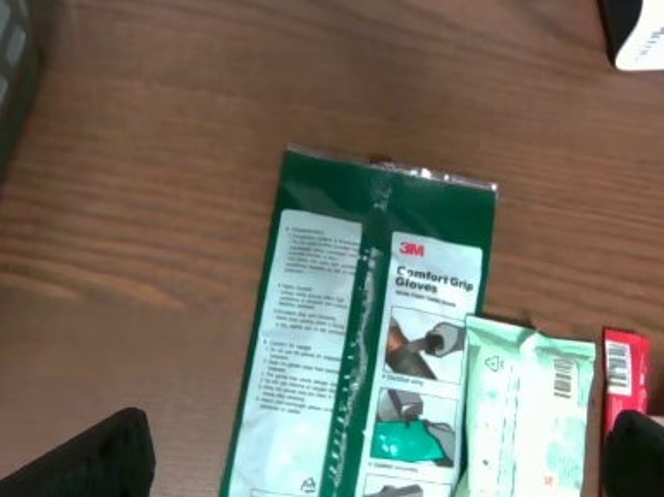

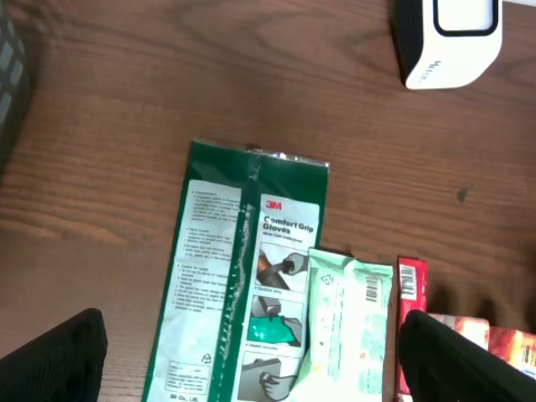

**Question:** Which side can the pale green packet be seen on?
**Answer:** right

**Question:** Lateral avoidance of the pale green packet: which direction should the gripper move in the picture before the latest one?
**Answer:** left

